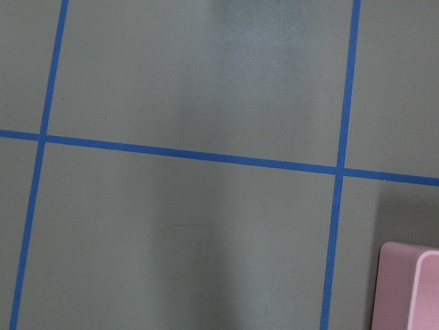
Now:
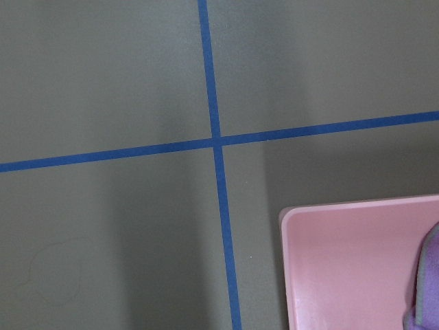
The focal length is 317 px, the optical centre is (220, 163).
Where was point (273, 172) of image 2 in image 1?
[383, 209]
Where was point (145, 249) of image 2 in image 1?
[257, 248]
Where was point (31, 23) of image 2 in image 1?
[198, 31]
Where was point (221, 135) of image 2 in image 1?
[345, 166]
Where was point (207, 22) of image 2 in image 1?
[353, 66]
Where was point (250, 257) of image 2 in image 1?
[348, 277]
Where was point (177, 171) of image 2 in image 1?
[299, 188]
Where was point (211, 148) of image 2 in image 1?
[333, 176]
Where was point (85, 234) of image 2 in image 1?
[207, 223]
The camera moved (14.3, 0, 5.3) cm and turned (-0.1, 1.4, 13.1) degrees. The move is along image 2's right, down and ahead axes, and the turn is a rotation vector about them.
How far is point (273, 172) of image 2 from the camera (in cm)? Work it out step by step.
Match in image 1: (383, 209)
Lens distortion: small
With the camera's turn undone = (383, 209) rotated by (0.1, -1.4, -13.1) degrees = (379, 171)
Shift in x = 379 - 273 = 106 px
Pixels from centre = 379 - 220 = 159 px
Depth = (focal length * move right - pixels from centre * move ahead) / shift = (317 * 14.3 - 159 * 5.3) / 106 = (4533.1 - 842.7) / 106 = 3690.4 / 106 = 34.8 cm
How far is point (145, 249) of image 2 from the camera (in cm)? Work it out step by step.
Match in image 1: (257, 248)
Lens distortion: small
With the camera's turn undone = (257, 248) rotated by (0.1, -1.4, -13.1) degrees = (267, 237)
Shift in x = 267 - 145 = 122 px
Pixels from centre = 267 - 220 = 47 px
Depth = (focal length * move right - pixels from centre * move ahead) / shift = (317 * 14.3 - 47 * 5.3) / 122 = (4533.1 - 249.1) / 122 = 4284 / 122 = 35.1 cm
